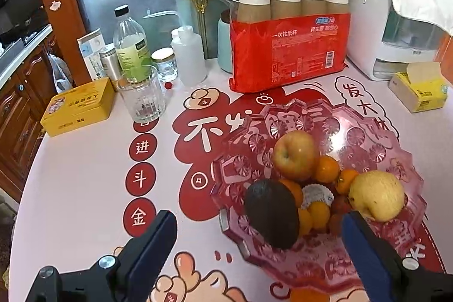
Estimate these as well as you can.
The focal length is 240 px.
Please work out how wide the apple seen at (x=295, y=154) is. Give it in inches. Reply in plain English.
The physical width of the apple seen at (x=295, y=154) comes out to 2.3 inches.

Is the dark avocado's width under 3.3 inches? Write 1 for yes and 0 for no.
1

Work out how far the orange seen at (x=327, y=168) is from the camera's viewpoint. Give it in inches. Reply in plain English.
The photo places the orange seen at (x=327, y=168) at a depth of 12.7 inches.

